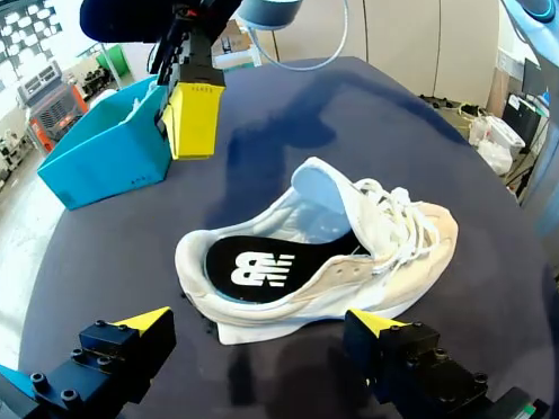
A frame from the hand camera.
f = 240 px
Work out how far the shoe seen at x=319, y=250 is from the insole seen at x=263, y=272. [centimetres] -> 5.4
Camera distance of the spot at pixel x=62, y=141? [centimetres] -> 39.7
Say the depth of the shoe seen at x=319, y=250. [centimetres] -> 20.5
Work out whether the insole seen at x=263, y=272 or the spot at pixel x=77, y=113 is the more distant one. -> spot at pixel x=77, y=113
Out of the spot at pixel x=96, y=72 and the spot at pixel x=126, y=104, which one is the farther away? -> spot at pixel x=96, y=72
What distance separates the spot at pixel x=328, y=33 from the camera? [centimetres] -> 164.2
